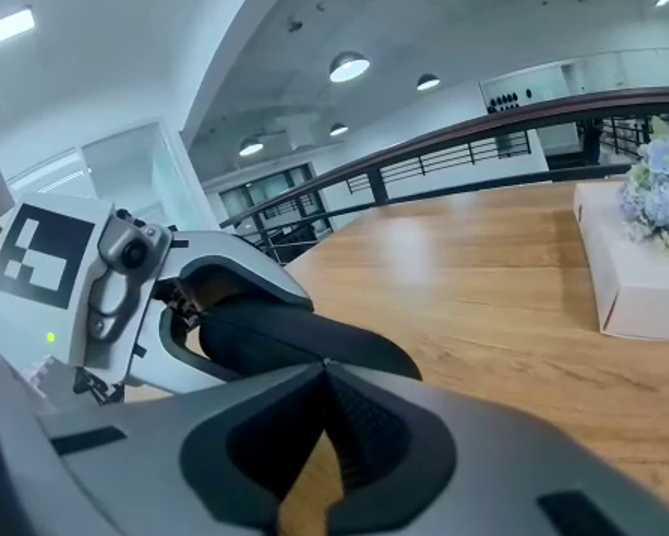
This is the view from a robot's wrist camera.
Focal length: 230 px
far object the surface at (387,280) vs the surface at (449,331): the surface at (387,280)
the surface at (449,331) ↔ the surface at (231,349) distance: 22.9 cm
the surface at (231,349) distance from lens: 12.3 cm
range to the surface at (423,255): 42.4 cm
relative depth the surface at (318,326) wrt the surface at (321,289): -32.7 cm
